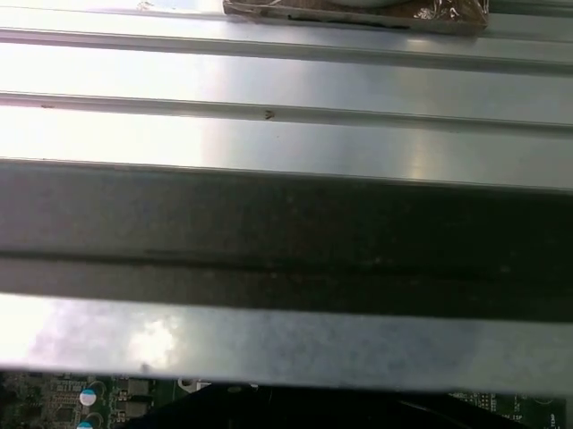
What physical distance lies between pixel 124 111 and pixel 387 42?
0.540 feet

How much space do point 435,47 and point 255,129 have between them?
0.121 metres

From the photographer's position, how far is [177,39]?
215 millimetres

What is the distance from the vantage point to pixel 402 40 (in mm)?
217

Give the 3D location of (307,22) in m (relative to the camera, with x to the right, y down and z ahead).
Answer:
(0.014, -0.120, 0.216)

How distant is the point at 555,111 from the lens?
0.213 meters

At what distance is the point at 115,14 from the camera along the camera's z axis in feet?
0.708

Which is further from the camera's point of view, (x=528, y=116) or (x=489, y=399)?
(x=528, y=116)

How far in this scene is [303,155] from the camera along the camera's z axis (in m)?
0.211

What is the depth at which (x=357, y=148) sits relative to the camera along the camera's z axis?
0.211m

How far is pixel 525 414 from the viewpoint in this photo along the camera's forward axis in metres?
0.176

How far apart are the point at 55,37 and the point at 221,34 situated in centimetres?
10.0

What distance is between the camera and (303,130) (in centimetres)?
21.3

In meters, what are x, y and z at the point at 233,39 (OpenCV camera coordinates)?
(-0.031, -0.109, 0.215)

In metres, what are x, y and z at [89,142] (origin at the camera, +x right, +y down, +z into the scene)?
(-0.114, -0.045, 0.207)

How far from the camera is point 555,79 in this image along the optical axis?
0.215 metres

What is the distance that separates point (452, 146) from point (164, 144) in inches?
6.72

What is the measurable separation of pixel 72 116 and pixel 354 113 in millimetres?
167

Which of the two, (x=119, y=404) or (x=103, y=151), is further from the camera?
(x=103, y=151)

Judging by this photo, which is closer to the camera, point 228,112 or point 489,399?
point 489,399

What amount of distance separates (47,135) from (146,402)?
0.523 feet
